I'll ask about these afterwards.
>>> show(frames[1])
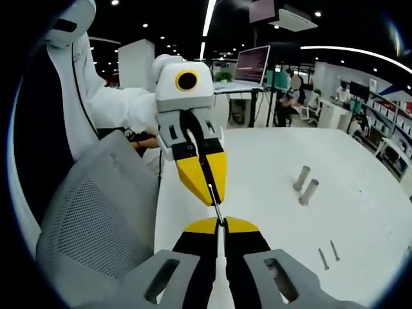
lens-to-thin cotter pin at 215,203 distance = 11.3 centimeters
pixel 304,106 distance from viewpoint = 196.0 centimeters
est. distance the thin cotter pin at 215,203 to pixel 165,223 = 17.5 centimeters
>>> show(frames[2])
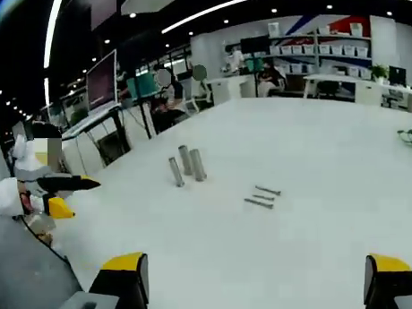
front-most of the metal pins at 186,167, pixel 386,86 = the metal pins at 186,167
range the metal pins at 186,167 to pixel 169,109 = 232.5 centimeters
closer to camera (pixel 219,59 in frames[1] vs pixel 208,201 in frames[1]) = pixel 208,201 in frames[1]
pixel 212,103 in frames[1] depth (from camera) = 18.1 centimeters
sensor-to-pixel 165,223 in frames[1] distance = 23.1 centimeters
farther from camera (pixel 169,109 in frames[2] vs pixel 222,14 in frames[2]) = pixel 222,14 in frames[2]
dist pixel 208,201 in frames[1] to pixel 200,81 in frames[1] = 13.4 centimeters
